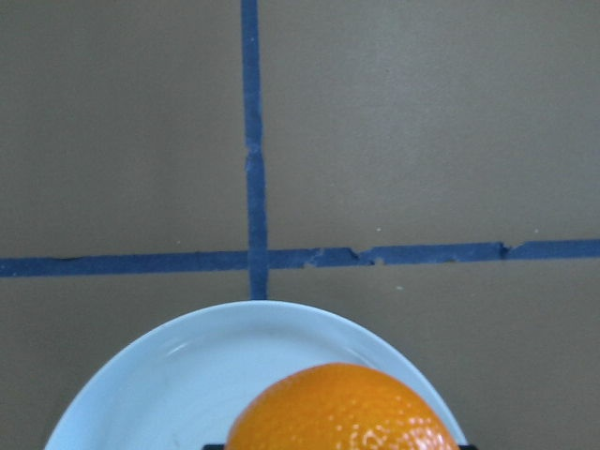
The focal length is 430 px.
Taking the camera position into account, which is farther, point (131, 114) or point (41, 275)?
point (131, 114)

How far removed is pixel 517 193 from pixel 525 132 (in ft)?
0.122

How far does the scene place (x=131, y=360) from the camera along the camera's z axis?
7.60 inches

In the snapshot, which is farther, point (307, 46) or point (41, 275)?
point (307, 46)

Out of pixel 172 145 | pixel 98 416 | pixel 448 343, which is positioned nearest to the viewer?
pixel 98 416

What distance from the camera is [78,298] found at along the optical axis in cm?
21.4

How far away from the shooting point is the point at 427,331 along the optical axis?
0.214 metres

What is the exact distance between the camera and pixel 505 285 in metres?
0.221

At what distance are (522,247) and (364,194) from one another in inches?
3.41

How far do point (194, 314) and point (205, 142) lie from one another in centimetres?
9.4

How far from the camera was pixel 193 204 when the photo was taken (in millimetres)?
227

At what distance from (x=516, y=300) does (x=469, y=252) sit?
3.3 cm

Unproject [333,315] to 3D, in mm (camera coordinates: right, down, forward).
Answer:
(15, 42, 197)

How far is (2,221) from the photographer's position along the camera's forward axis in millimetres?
222

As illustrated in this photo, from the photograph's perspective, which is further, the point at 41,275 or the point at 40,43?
the point at 40,43

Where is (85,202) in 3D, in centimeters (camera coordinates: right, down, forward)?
(-11.2, -1.1, 22.6)

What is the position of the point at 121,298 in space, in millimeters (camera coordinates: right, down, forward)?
(-89, 37, 214)

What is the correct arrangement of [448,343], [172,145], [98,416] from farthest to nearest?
[172,145], [448,343], [98,416]

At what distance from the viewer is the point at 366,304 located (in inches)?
8.52

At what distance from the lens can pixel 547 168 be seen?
237 millimetres

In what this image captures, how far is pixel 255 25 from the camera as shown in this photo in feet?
0.833

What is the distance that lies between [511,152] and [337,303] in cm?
12.8

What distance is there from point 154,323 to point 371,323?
10.7cm
